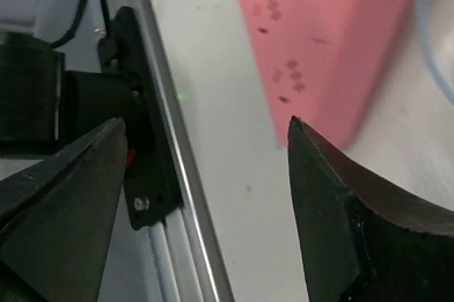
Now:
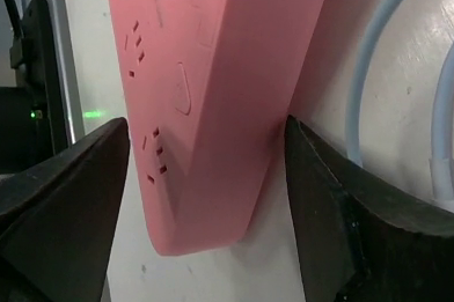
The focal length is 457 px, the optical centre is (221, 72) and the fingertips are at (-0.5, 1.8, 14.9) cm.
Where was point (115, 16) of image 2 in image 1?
out of view
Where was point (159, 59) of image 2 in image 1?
[298, 13]
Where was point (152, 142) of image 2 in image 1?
[287, 73]
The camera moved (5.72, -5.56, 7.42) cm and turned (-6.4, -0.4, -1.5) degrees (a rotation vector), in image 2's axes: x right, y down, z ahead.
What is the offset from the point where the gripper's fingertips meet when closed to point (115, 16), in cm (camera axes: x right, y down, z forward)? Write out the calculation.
In image 1: out of view, so can't triangulate
Depth by eye ≈ 18.2 cm
Right of the camera = (x − centre x) × depth ÷ focal length = (115 − 221) × 18.2 ÷ 457 = -4.2 cm
Down from the camera = (y − centre y) × depth ÷ focal length = (16 − 72) × 18.2 ÷ 457 = -2.2 cm
Offset = (right, down, depth) − fingertips = (-4.2, -2.2, 18.2) − (-0.5, 1.8, 14.9) = (-3.7, -4.0, 3.3) cm
Is that point where the fingertips would close? no
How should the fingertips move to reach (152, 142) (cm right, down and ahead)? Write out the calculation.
In image 1: (287, 73)
Lens distortion: small
Without the rotation = (287, 73) rotated by (6.4, 0.4, 1.5) degrees = (291, 24)
Disparity in x = 291 − 152 = 139 px
Pixels from centre = 291 − 221 = 70 px
Depth = (focal length × move right − pixels from centre × move ahead) ÷ disparity = (457 × 5.72 − 70 × 7.42) ÷ 139 = (2614.04 − 519.4) ÷ 139 = 2094.64 ÷ 139 = 15.1 cm
Right of the camera = (x − centre x) × depth ÷ focal length = (152 − 221) × 15.1 ÷ 457 = -2.3 cm
Down from the camera = (y − centre y) × depth ÷ focal length = (142 − 72) × 15.1 ÷ 457 = 2.3 cm
Offset = (right, down, depth) − fingertips = (-2.3, 2.3, 15.1) − (-0.5, 1.8, 14.9) = (-1.8, 0.5, 0.2) cm
Is that point where the fingertips would close? yes
